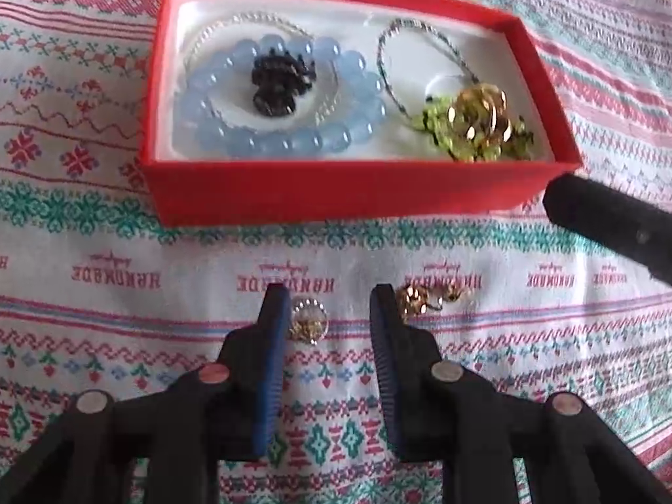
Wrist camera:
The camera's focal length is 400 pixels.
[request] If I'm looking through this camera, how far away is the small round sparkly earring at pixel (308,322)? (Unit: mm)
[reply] 154mm.
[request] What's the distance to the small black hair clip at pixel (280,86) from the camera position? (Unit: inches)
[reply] 5.5in, roughly.
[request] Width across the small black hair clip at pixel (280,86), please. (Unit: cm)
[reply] 2.3cm wide.
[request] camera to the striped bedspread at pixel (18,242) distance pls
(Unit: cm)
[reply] Maybe 12.4cm.
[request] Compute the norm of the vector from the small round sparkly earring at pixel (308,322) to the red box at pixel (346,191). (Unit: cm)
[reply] Straight line: 5.5cm.
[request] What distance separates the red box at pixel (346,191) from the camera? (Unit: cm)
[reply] Approximately 14.0cm.
